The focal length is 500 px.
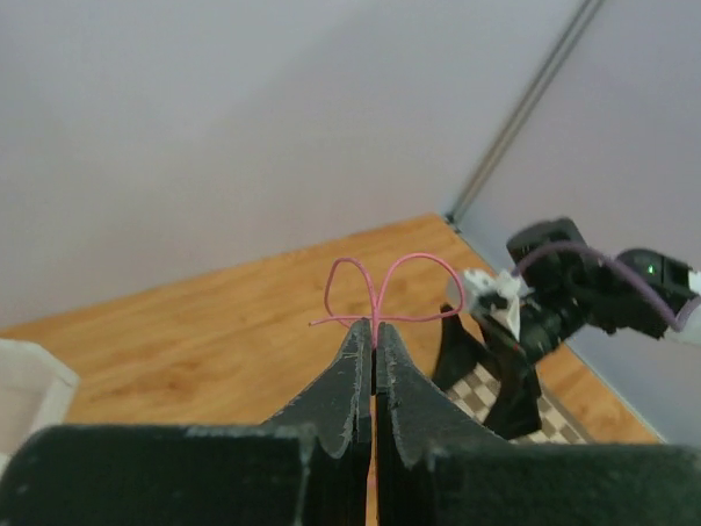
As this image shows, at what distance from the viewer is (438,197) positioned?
1.084 meters

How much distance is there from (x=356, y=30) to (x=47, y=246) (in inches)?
16.98

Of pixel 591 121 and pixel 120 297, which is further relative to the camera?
pixel 591 121

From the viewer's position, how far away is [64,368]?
0.548 meters

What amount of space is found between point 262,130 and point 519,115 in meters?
0.587

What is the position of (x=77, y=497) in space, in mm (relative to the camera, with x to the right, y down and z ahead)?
(-17, 15, 32)

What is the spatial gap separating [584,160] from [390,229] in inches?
15.54

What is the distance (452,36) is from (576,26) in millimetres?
316

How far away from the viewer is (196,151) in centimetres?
59.4

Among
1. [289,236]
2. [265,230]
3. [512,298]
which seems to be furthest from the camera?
[289,236]

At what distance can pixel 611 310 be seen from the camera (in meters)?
0.468

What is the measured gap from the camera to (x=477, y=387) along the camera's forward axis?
0.765 meters

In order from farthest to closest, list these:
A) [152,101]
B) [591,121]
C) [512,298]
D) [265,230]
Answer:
[591,121], [265,230], [152,101], [512,298]

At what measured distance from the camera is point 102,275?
2.112ft

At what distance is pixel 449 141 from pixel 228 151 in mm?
465

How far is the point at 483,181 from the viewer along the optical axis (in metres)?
1.100

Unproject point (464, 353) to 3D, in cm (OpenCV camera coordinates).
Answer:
(12.8, 10.1, 55.1)

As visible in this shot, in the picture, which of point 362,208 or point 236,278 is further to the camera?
point 362,208

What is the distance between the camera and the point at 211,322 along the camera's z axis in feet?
2.341

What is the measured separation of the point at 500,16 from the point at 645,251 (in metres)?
0.458

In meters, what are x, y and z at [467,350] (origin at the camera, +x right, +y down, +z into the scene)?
(0.130, 0.097, 0.551)

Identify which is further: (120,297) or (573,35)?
(573,35)

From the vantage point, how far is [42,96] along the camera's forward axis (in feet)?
1.472
